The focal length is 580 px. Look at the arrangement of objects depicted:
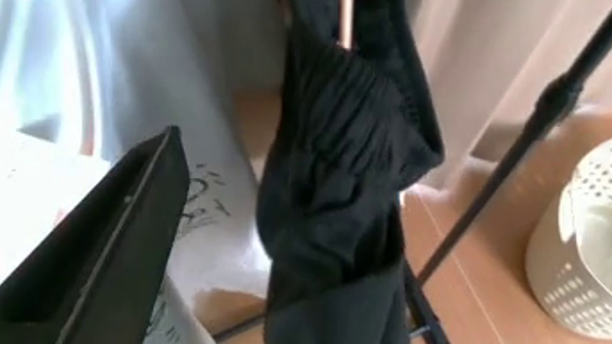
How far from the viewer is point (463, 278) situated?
1345mm

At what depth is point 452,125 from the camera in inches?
42.84

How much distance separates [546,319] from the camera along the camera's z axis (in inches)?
51.36

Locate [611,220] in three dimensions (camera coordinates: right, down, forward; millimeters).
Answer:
(734, 116, 1338)

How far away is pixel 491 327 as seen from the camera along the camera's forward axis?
1.29 meters

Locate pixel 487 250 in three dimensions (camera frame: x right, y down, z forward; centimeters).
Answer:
(44.2, 19.1, 138.1)

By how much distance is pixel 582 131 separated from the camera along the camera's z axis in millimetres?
1537

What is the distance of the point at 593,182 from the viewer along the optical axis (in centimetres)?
122.5

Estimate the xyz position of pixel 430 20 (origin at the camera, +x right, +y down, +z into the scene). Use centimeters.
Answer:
(16.1, -19.6, 74.1)

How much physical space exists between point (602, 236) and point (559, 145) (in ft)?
0.96

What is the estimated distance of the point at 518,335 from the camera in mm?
1285

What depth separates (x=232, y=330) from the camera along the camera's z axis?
118.7 cm

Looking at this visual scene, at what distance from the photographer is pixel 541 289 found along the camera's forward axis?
1.27 m
